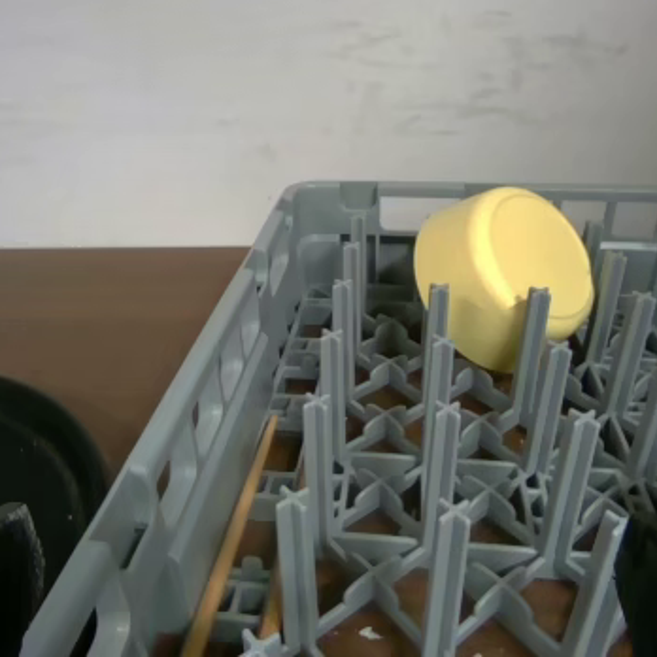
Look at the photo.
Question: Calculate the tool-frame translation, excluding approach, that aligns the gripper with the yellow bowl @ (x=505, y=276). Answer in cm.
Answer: 10.1 to the right, 5.3 down

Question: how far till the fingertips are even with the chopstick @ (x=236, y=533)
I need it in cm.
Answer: 14.8

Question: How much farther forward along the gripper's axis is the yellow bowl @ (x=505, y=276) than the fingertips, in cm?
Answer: 25.6

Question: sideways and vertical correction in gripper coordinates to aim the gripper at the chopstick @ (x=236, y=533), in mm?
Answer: 42 to the left, 142 down

